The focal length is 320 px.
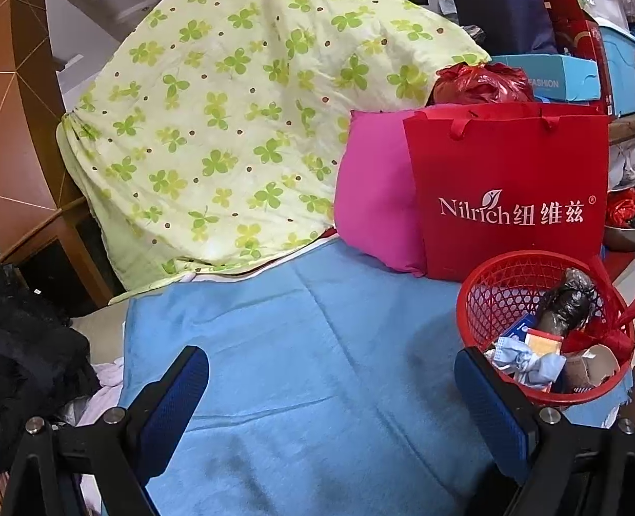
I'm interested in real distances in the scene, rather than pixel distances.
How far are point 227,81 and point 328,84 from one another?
41.1 centimetres

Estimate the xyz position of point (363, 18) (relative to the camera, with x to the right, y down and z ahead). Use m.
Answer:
(0.122, -0.676, 0.692)

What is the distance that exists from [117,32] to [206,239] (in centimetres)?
384.9

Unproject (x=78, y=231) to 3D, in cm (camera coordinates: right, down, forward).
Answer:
(-86.9, -10.0, 89.8)

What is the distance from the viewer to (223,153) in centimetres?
106.0

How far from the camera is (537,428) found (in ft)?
0.192

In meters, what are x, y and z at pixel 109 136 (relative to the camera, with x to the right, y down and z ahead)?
(-0.782, -0.454, 0.925)

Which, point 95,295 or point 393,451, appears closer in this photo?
point 393,451

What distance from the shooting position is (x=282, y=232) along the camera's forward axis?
103.9 cm

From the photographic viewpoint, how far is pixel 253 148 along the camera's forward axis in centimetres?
108.0

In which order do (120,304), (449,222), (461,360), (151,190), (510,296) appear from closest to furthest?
(461,360), (510,296), (449,222), (120,304), (151,190)

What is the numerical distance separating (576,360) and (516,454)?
0.940 ft

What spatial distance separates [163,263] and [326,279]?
0.692m

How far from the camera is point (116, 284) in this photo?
1.078 metres

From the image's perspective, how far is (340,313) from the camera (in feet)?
2.027

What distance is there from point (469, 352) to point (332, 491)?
33.3 centimetres

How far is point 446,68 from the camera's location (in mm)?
564

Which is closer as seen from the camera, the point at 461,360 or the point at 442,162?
the point at 461,360

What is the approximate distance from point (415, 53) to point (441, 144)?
39.0cm

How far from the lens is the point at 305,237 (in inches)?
40.88

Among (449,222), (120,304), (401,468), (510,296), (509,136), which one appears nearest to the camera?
(401,468)

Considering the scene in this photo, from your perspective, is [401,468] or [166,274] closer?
[401,468]

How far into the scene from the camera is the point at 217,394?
0.524m
